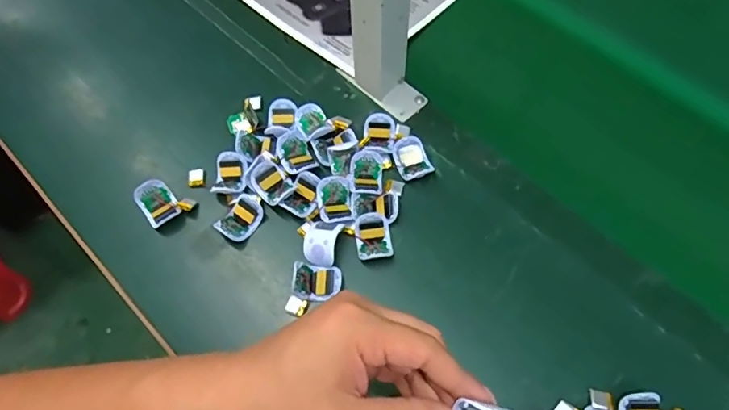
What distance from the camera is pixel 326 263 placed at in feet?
1.433

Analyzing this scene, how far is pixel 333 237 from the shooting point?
0.438 m

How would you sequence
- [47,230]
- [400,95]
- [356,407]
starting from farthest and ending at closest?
[47,230]
[400,95]
[356,407]

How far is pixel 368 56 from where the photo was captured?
1.527 feet

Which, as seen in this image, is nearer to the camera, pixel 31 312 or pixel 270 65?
pixel 270 65

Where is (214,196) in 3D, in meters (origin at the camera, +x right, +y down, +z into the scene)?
(-0.144, -0.008, 0.485)

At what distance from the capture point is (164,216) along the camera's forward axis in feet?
1.515

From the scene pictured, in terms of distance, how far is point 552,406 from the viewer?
1.277 feet

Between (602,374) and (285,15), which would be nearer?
(602,374)

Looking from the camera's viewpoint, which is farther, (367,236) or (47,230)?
(47,230)

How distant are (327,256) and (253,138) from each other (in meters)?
0.148

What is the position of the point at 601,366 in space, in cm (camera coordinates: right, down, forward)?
(19.0, 12.9, 40.3)

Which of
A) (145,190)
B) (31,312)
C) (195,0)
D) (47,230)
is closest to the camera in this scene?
(145,190)

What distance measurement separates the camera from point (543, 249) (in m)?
0.442

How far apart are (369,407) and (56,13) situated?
0.631 meters

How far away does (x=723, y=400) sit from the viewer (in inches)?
15.23

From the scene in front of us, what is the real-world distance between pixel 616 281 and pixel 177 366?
351 mm

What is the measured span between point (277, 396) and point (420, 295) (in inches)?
8.17

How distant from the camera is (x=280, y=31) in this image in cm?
55.9

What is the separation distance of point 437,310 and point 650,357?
172 millimetres

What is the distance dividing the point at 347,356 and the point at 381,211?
0.216 meters

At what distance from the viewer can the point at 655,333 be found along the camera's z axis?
1.345 ft

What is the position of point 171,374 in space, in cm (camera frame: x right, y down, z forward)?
(-11.1, 9.7, 28.9)
